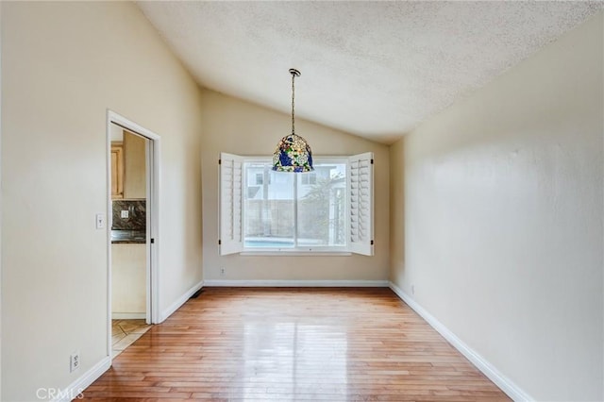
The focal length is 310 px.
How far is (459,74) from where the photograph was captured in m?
2.54

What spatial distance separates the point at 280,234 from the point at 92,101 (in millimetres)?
3290

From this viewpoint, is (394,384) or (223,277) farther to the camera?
(223,277)

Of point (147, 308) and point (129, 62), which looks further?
point (147, 308)

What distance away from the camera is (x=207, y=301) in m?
4.31

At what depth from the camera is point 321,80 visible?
3.41 m

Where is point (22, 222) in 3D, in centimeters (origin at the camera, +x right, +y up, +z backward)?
(-159, -12, -178)

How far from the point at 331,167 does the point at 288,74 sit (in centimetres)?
194

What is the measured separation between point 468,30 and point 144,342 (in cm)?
377

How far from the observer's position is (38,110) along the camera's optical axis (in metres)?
1.89

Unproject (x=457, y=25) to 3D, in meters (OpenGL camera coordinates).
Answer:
(1.00, 1.12, -2.01)

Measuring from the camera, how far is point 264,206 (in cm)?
514

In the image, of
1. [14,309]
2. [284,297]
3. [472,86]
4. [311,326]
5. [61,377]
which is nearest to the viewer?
[14,309]

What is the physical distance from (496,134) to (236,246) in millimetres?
3755

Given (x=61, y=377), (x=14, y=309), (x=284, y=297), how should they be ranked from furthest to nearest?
(x=284, y=297) > (x=61, y=377) > (x=14, y=309)

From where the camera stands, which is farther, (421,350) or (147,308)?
(147,308)

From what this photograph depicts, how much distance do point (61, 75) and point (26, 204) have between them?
0.90 metres

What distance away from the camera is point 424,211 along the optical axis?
3.74 metres

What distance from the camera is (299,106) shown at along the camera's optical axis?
4438 millimetres

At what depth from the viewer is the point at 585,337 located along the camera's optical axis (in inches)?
65.9

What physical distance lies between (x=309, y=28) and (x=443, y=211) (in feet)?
7.17

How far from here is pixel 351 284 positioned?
508 cm

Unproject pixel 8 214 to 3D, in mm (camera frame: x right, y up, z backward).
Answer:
(-1586, -74, -1688)
